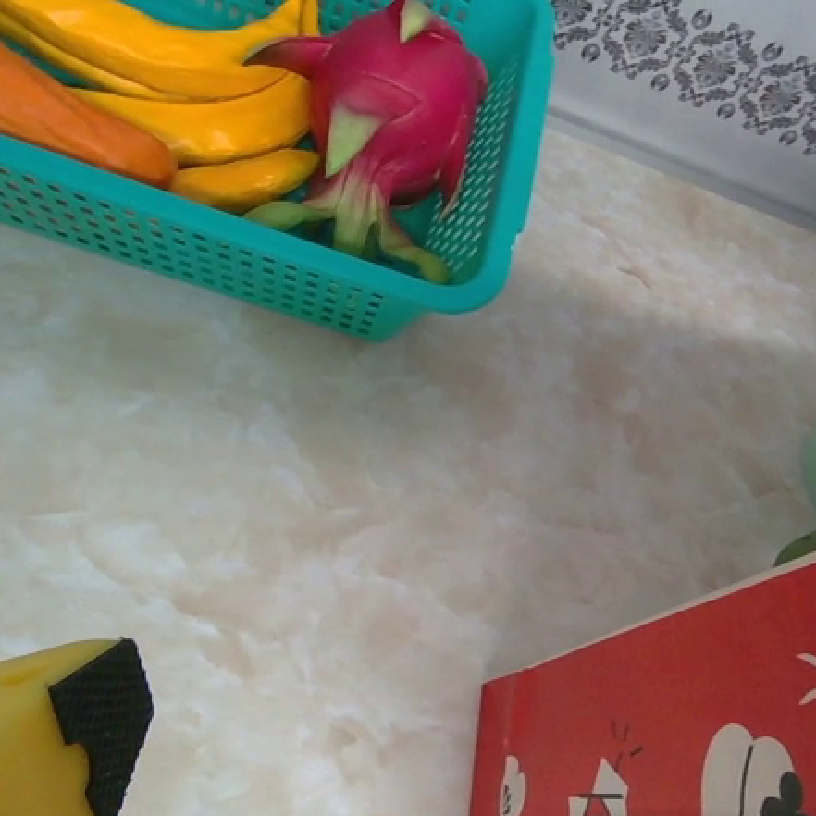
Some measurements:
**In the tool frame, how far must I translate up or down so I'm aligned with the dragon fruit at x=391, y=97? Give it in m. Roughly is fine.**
0.06 metres up

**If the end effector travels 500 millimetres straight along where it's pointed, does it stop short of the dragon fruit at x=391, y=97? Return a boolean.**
false

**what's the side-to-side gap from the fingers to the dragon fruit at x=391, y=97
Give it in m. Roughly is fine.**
0.06 metres left

